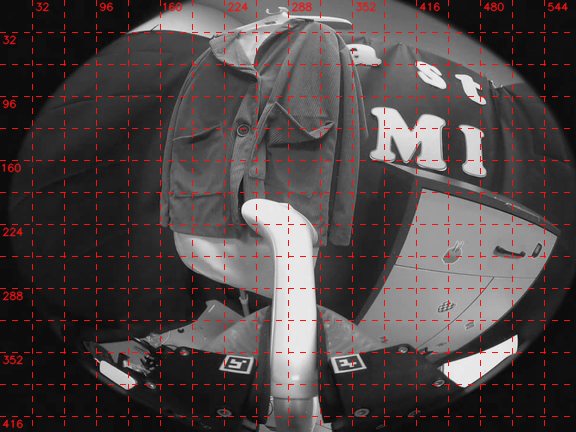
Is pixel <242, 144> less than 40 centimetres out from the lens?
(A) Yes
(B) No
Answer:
A
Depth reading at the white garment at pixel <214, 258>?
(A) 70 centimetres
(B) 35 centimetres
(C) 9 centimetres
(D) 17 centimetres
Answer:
B
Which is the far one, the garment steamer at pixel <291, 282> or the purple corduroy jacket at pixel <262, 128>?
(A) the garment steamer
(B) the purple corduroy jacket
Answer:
B
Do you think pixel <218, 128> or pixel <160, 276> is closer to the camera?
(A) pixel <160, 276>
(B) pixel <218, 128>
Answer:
B
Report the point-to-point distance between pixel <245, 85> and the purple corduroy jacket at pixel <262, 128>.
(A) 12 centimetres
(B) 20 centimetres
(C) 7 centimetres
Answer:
A
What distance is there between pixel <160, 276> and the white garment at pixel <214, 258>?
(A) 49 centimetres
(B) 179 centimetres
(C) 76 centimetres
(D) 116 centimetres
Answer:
C
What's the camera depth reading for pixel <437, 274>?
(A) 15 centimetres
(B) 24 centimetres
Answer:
B
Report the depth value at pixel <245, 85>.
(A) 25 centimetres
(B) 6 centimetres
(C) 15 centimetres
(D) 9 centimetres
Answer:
A
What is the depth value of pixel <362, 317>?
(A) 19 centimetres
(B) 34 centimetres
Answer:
B
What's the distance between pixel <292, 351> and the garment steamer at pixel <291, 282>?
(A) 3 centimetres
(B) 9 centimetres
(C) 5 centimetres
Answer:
C
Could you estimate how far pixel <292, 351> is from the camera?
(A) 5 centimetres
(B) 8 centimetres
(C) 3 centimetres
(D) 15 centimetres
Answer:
B
